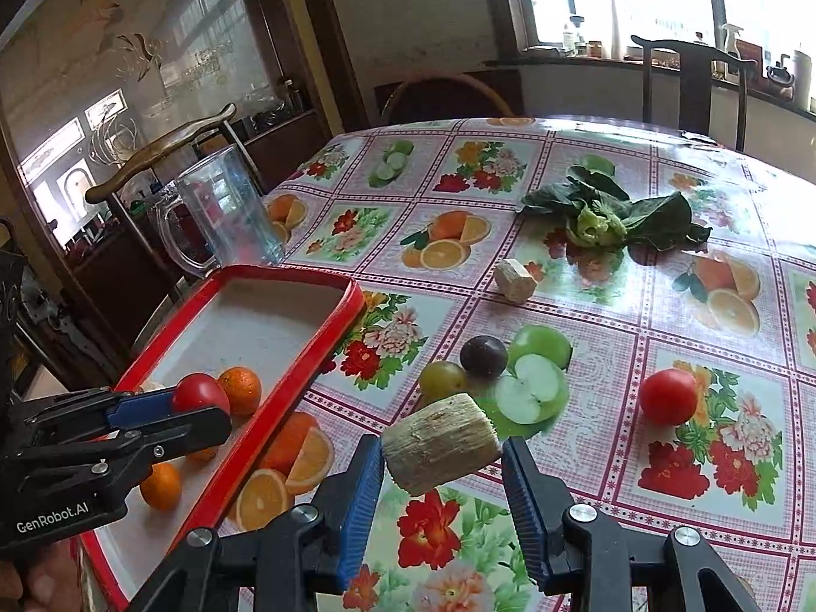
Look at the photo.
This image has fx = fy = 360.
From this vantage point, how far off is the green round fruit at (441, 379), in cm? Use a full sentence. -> The depth of the green round fruit at (441, 379) is 19.9 cm.
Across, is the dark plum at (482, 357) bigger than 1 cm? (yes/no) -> yes
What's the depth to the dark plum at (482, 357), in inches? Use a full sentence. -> The dark plum at (482, 357) lies at roughly 8.2 in from the camera.
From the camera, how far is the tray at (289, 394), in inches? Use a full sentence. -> In this image, the depth of the tray at (289, 394) is roughly 8.6 in.
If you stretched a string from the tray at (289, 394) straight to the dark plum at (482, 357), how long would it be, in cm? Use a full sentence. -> A string stretched from the tray at (289, 394) to the dark plum at (482, 357) would measure 12.3 cm.
